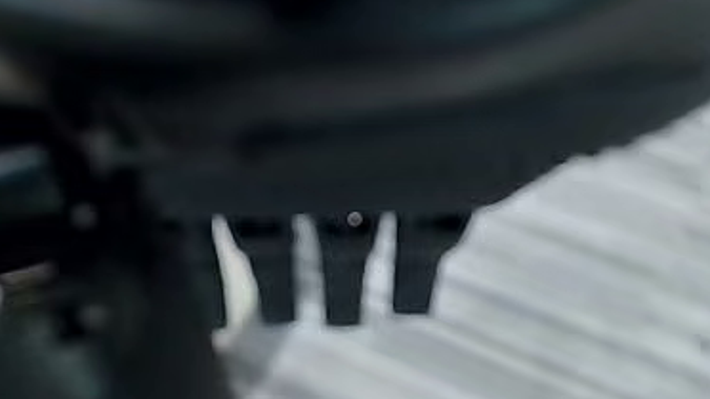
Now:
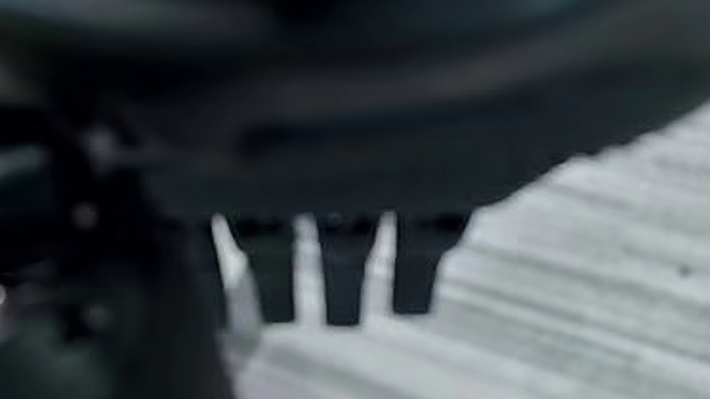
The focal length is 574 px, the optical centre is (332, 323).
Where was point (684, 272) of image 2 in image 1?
[704, 347]
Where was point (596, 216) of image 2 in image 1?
[619, 279]
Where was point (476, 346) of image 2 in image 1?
out of view
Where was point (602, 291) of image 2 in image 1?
[618, 356]
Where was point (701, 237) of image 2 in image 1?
out of view
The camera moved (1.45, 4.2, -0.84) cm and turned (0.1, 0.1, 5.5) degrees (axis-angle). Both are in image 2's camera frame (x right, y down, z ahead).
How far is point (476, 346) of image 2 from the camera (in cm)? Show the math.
Match in image 1: out of view, so can't triangulate
Depth ≈ 63.7 cm
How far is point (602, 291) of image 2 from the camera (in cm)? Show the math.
Match in image 1: (618, 356)
Lens distortion: small
With the camera's turn undone = (618, 356) rotated by (-0.1, -0.1, -5.5) degrees = (619, 329)
Parallax in y = 329 - 291 = 38 px
Pixels from centre = 329 - 323 = 6 px
Depth = (focal length × move down - pixels from centre × move ahead) / parallax = (574 × 4.2 - 6 × (-0.84)) / 38 = (2410.8 - (-5.04)) / 38 = 2415.84 / 38 = 63.6 cm
